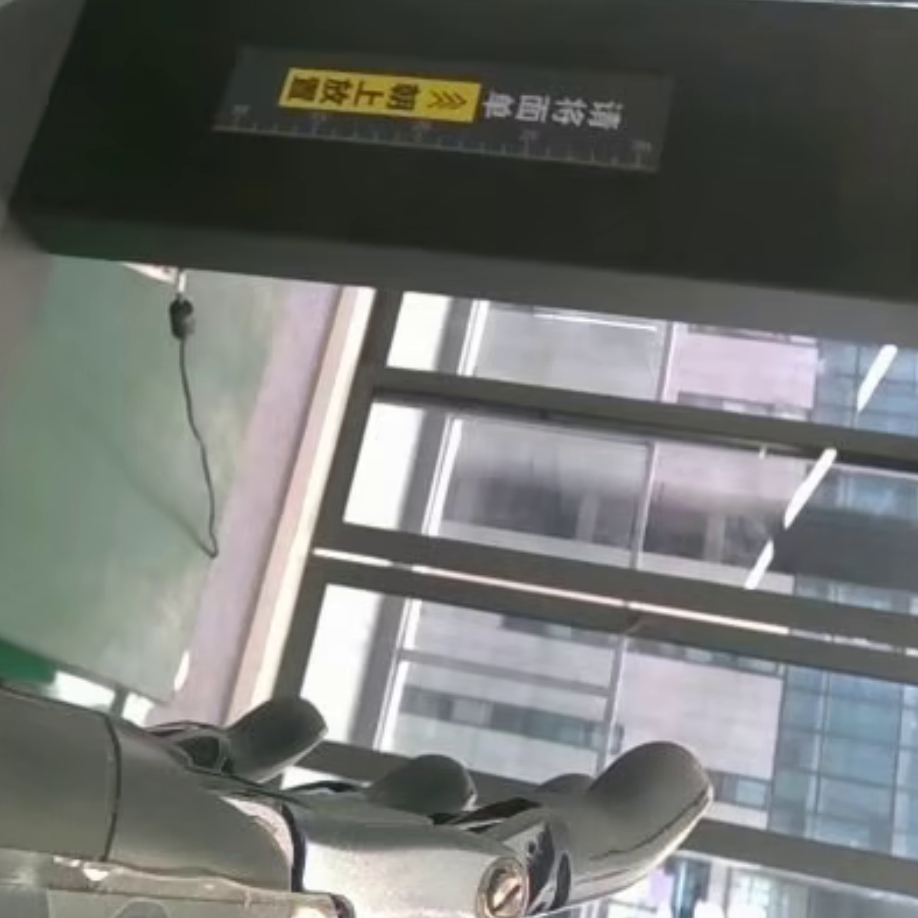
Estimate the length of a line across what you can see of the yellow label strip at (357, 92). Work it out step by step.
Actual size ≈ 9.0 cm
Endpoints: (283, 87), (481, 102)
Apparent size = √((481 − 283)² + (102 − 87)²) = 199 px
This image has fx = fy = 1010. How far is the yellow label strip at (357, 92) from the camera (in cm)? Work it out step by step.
Distance = focal length × actual size ÷ apparent size = 1010 × 9.0 ÷ 199 = 45.7 cm
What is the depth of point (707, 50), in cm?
42.4
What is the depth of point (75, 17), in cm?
47.5
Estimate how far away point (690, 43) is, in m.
0.426
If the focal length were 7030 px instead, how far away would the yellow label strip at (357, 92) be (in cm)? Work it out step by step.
Distance = focal length × actual size ÷ apparent size = 7030 × 9.0 ÷ 199 = 317.9 cm
